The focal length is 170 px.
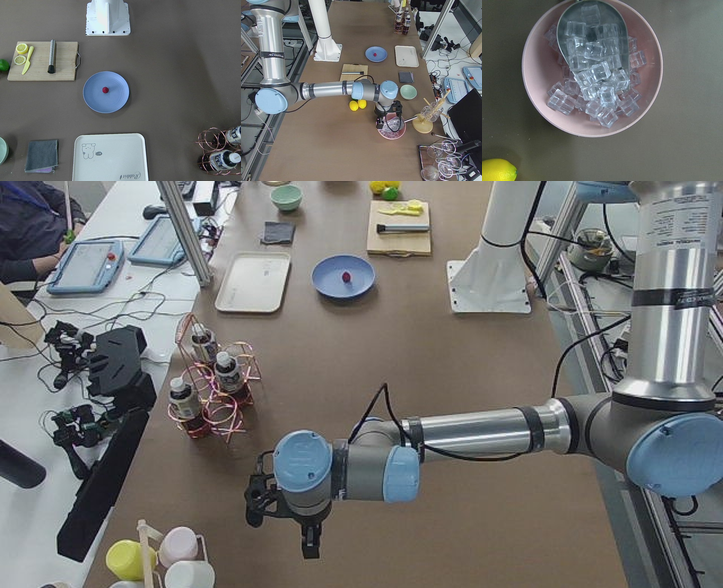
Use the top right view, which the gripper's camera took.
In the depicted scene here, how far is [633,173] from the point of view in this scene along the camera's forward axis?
1.198 ft

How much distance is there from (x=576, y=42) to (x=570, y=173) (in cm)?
26.5

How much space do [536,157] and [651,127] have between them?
242 mm

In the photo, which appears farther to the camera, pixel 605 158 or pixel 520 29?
pixel 605 158

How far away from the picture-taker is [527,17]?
33.2 cm

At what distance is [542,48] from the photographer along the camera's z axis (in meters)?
0.278

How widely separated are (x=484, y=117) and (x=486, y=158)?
84 millimetres

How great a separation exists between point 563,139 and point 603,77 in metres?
0.177

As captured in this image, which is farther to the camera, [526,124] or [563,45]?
[526,124]

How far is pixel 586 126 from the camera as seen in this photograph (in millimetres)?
284

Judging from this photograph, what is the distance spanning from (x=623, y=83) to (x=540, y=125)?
0.197 meters

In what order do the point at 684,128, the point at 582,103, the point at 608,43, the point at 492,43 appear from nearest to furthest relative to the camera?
1. the point at 608,43
2. the point at 582,103
3. the point at 492,43
4. the point at 684,128

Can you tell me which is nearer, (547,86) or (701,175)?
(547,86)

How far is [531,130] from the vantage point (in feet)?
1.144

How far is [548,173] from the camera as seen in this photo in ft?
1.172

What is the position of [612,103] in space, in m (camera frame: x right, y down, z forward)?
(0.015, 0.020, 0.261)

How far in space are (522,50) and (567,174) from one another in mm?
263

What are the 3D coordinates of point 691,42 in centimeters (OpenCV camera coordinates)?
(17.6, -9.6, 34.7)

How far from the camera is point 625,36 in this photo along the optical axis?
0.252m

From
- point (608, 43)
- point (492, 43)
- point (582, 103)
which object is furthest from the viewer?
point (492, 43)

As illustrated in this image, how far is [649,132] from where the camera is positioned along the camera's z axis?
35.9 cm

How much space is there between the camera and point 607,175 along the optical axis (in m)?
0.363

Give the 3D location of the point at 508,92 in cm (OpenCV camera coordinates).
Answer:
(-18.6, 0.6, 34.1)
